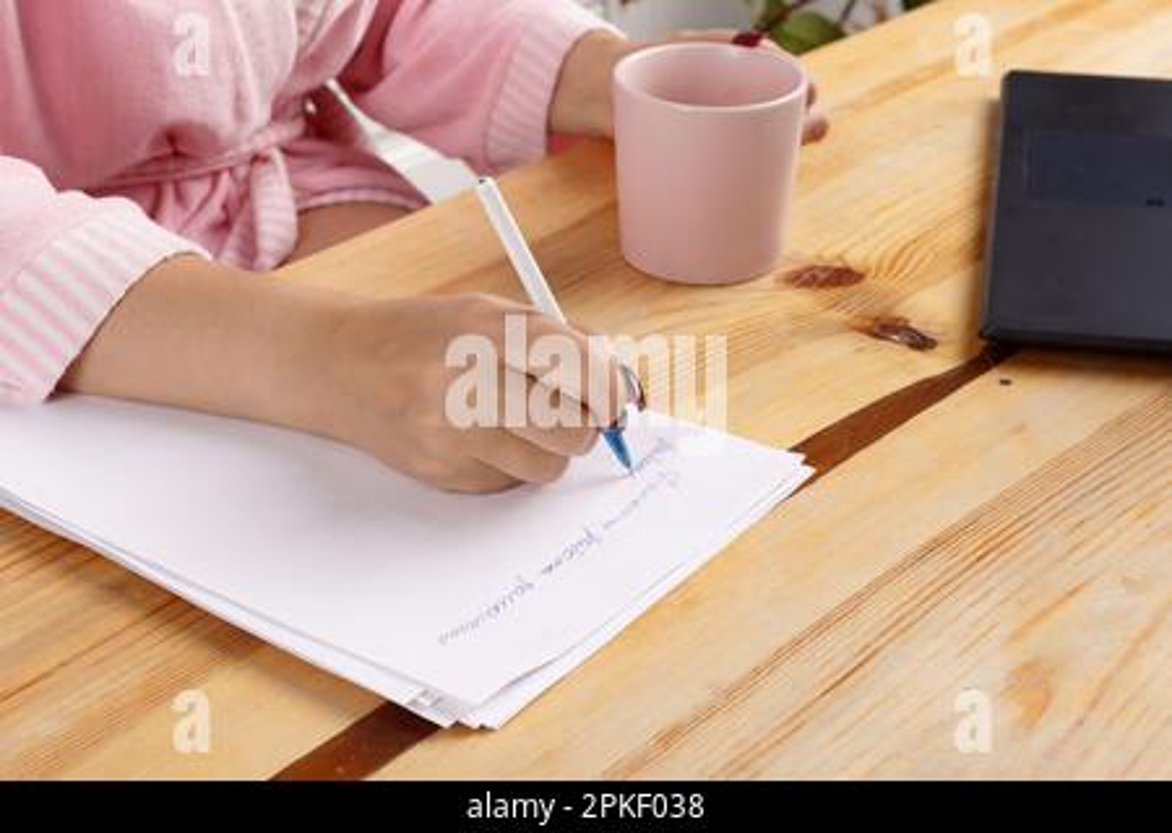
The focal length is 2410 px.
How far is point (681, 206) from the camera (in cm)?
104.6
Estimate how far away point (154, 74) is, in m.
1.125
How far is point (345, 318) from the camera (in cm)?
94.8
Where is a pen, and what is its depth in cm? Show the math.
Location: (548, 298)
Endpoints: (480, 180), (634, 469)
Size in the image = sqrt((634 - 480)^2 + (469 - 180)^2) = 327 px
Physical size: about 13.0 cm
Depth = focal length * physical size / size in the image = 2410 * 13.0 / 327 = 95.8 cm
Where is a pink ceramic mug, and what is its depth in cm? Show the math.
Location: (707, 160)
Endpoints: (696, 282), (717, 45)
Size in the image = sqrt((717 - 696)^2 + (282 - 45)^2) = 238 px
Physical size: about 10.4 cm
Depth = focal length * physical size / size in the image = 2410 * 10.4 / 238 = 105.3 cm
